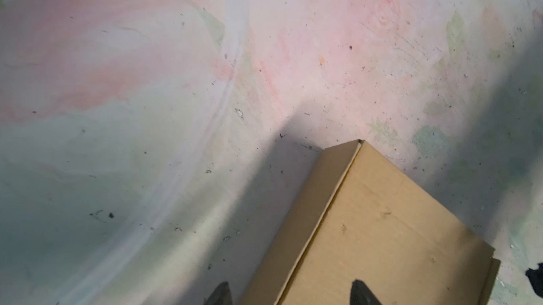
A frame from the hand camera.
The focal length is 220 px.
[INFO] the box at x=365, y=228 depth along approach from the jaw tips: 4.6cm
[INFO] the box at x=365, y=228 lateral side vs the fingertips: right
